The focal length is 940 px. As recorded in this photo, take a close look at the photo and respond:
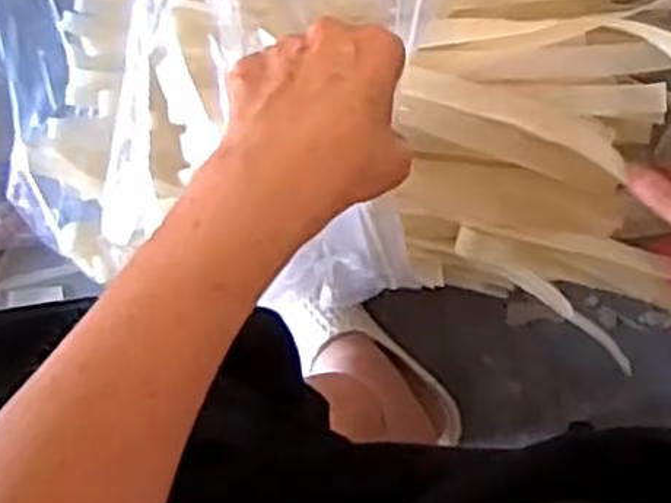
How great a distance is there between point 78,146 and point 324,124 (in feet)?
1.064

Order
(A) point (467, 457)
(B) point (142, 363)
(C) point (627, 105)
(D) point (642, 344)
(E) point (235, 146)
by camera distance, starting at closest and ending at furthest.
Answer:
(B) point (142, 363) → (E) point (235, 146) → (A) point (467, 457) → (C) point (627, 105) → (D) point (642, 344)

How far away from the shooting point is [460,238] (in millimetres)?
598

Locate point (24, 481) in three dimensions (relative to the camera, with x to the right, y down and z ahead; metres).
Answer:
(-0.097, 0.072, 0.296)

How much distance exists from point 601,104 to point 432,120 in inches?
3.99

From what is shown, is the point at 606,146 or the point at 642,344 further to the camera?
the point at 642,344

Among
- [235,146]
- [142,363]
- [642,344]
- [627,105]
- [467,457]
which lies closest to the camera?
[142,363]

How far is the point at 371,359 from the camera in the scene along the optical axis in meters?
0.678

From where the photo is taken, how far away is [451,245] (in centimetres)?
61.1

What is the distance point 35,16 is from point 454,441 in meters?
0.432

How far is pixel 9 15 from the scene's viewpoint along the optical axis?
646 millimetres

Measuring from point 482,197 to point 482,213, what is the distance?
0.035 feet

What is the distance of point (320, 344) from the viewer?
0.674 metres

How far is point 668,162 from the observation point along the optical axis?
69.0 centimetres

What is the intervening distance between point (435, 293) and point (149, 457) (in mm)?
439

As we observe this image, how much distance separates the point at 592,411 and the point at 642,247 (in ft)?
0.505

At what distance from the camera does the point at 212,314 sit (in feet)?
1.073

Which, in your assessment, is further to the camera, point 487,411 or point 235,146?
point 487,411

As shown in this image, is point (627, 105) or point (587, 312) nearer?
point (627, 105)

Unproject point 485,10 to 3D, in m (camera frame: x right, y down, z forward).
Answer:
(0.092, -0.147, 0.576)

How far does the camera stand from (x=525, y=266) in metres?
0.613

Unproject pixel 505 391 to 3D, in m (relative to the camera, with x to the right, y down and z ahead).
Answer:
(0.132, 0.109, 0.732)

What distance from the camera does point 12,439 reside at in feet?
0.984
